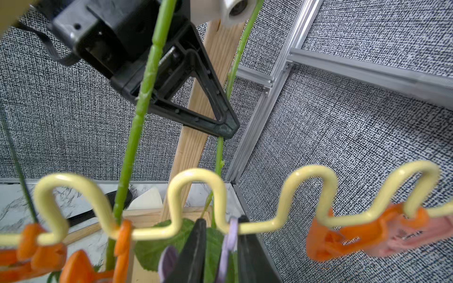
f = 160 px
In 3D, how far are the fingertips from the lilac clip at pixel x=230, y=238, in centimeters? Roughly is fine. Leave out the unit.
2
